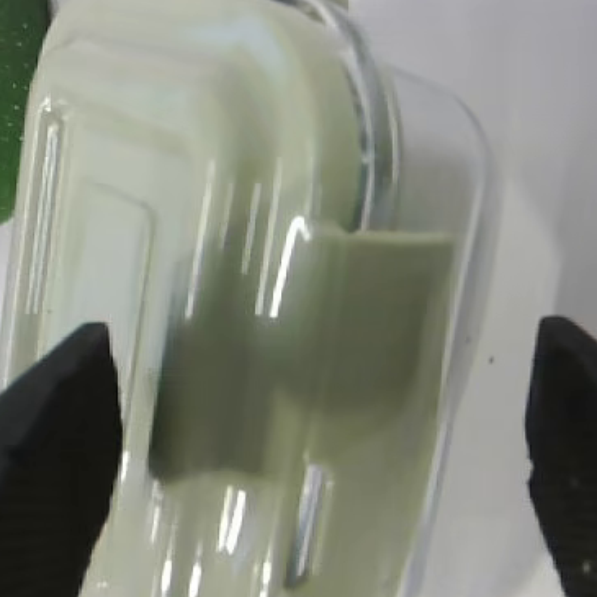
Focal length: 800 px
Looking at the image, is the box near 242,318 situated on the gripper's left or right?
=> For the box near 242,318, it's left.
